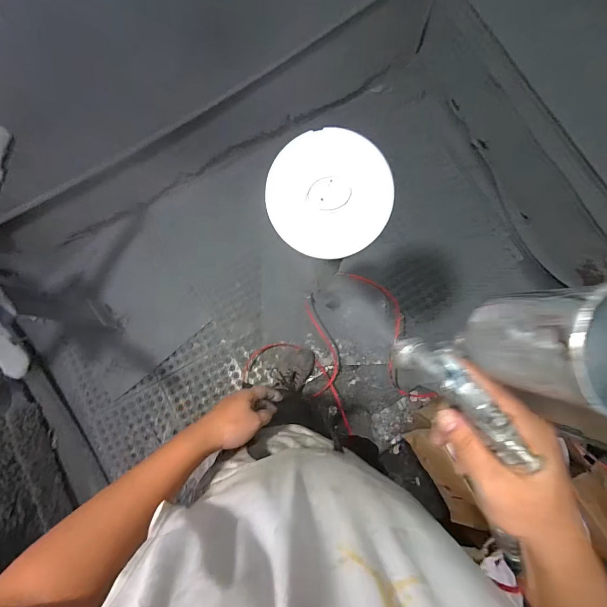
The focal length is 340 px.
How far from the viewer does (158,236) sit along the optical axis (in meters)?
1.487

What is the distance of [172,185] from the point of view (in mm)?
1514

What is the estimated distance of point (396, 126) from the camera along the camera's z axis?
155.2 cm

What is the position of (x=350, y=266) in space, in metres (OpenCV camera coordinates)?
(0.193, -0.153, 1.406)

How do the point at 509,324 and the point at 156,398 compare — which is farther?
the point at 156,398

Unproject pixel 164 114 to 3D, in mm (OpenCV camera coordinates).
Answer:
(-584, -793, 1431)

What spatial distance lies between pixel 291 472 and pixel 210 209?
4.191 feet

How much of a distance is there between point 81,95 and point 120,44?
231mm

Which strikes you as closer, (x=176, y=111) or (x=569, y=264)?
(x=569, y=264)

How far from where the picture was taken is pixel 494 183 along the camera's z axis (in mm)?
1355

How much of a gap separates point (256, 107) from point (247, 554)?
1.585 metres

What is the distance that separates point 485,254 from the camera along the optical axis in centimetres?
148.2

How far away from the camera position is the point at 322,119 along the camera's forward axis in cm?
152.5

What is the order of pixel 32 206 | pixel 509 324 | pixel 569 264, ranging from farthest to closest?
1. pixel 32 206
2. pixel 569 264
3. pixel 509 324

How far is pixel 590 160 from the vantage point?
99.2 centimetres

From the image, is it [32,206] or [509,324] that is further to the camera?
[32,206]

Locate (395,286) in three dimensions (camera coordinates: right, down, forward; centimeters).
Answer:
(37.9, -7.0, 140.9)

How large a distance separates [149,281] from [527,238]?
1.530m

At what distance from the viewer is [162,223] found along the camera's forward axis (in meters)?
1.483

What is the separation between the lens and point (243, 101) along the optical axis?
1.451m

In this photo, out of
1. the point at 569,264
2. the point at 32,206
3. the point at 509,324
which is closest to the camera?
the point at 509,324

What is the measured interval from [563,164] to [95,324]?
1816 millimetres

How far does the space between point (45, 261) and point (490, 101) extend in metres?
1.858
